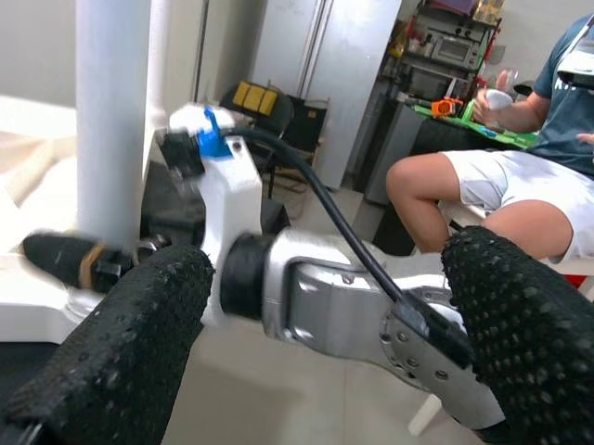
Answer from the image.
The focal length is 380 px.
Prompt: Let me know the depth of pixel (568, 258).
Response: 908 mm.

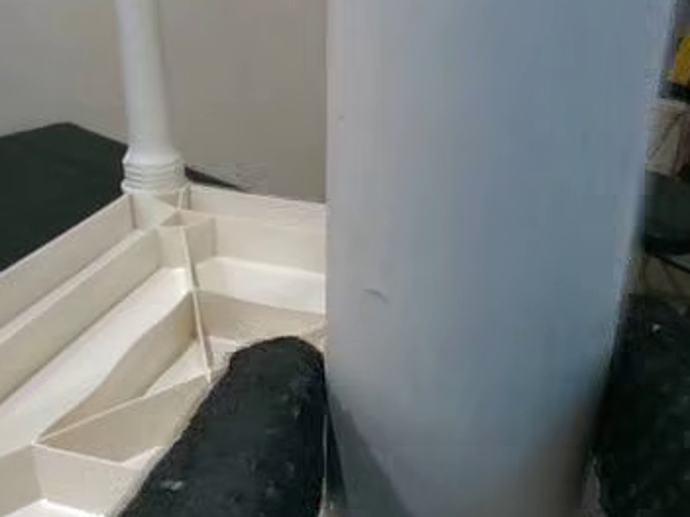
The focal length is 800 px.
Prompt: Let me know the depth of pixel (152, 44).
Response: 649 mm.

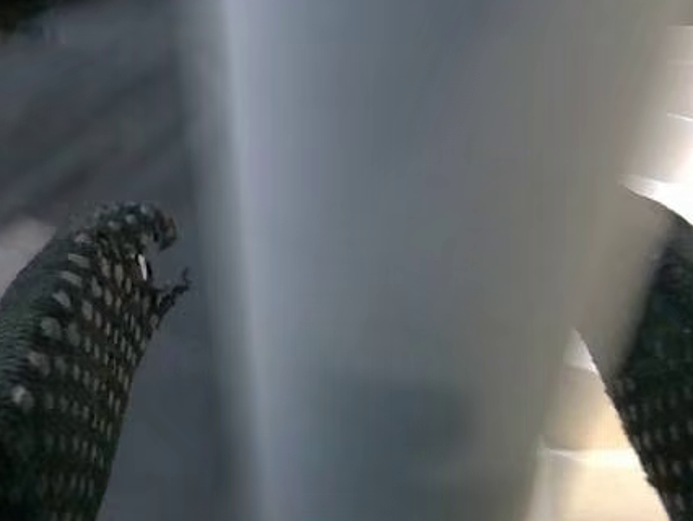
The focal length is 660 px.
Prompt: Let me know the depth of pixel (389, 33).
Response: 51 mm.

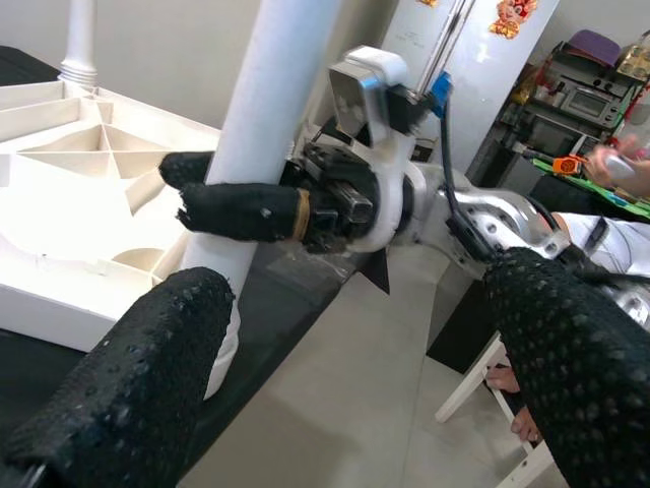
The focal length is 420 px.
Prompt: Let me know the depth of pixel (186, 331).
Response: 74 mm.

